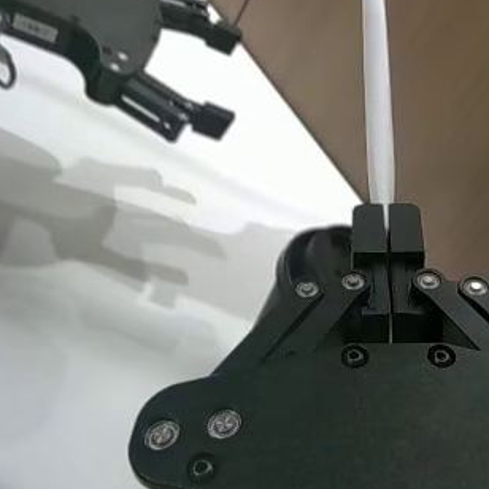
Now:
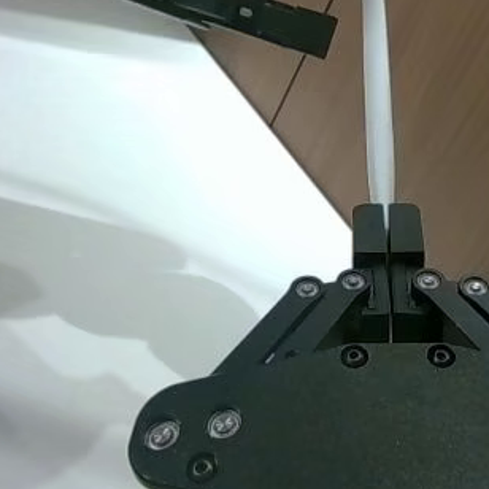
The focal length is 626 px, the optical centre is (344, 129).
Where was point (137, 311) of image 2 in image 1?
[90, 185]
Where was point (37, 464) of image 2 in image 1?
out of view
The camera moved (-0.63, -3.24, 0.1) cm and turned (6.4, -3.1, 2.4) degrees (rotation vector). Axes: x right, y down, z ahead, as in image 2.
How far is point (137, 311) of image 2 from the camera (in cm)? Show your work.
Match in image 1: (90, 185)
Lens distortion: small
With the camera's turn undone = (90, 185) rotated by (-6.4, 3.1, -2.4) degrees = (129, 265)
Shift in y = 265 - 311 = -46 px
Pixels from centre = 265 - 129 = 136 px
Depth = (focal length · move down - pixels from centre · move ahead) / shift = (626 · (-3.24) - 136 · 0.1) / (-46) = (-2028.24 - 13.6) / (-46) = -2041.84 / (-46) = 44.4 cm
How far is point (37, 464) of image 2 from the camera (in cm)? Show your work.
Match in image 1: out of view, so can't triangulate
Depth ≈ 31.6 cm
